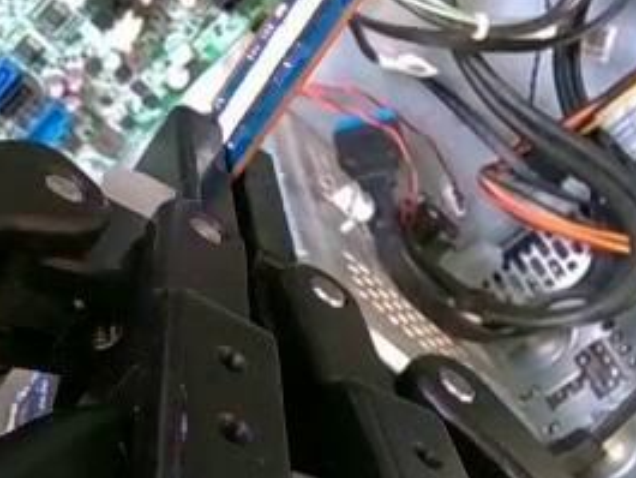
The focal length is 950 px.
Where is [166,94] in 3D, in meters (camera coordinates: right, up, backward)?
(-0.054, 0.052, -0.335)

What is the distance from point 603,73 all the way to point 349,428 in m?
0.292

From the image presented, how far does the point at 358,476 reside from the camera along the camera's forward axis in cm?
9.2

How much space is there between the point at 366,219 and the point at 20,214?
8.25 inches

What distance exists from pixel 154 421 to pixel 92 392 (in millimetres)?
28

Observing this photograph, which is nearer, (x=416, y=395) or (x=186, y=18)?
(x=416, y=395)

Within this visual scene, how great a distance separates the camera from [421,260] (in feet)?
0.994

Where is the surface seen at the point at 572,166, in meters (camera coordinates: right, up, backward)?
(0.078, 0.023, -0.310)

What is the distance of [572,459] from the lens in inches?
10.98

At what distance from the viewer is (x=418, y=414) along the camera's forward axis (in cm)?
10.3

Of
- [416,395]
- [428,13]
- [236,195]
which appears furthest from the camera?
[428,13]

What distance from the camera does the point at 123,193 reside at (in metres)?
0.129

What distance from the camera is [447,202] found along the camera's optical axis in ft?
1.234

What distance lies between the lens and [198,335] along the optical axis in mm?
93

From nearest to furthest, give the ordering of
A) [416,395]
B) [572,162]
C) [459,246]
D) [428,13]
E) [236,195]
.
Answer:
[416,395] → [236,195] → [428,13] → [572,162] → [459,246]

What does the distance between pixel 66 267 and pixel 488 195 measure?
259mm

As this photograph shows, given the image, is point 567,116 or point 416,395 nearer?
point 416,395

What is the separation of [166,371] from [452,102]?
0.292 meters

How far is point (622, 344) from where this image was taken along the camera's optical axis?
0.341 m

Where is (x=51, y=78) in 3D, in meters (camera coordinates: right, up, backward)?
(-0.094, 0.057, -0.324)

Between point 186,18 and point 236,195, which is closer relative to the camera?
point 236,195

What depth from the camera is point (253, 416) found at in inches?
3.39

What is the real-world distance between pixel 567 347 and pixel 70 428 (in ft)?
0.972
